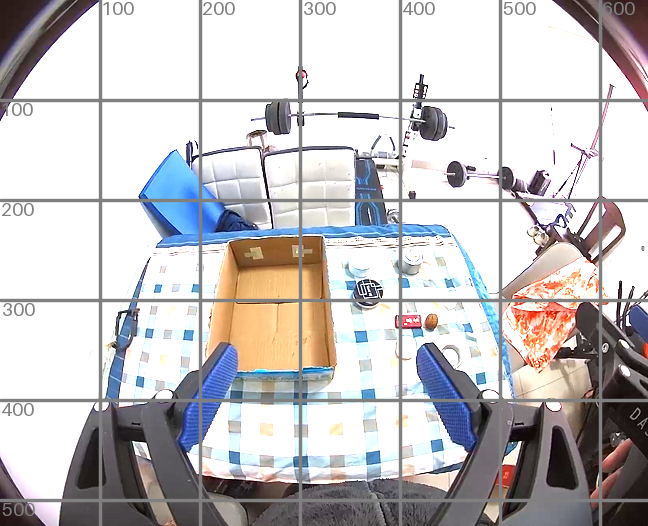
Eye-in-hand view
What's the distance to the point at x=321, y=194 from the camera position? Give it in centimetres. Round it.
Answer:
112
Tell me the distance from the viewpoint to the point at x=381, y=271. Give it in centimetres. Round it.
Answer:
71
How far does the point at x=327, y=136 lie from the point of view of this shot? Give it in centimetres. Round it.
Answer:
215
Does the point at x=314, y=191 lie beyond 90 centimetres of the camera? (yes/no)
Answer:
Yes.
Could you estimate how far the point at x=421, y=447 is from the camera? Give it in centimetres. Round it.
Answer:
42
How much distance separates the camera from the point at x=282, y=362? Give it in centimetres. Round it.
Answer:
55
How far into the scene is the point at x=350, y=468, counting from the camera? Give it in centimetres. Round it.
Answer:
40
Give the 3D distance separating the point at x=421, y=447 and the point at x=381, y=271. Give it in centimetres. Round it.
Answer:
49
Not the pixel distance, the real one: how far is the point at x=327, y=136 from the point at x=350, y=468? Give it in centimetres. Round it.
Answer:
247
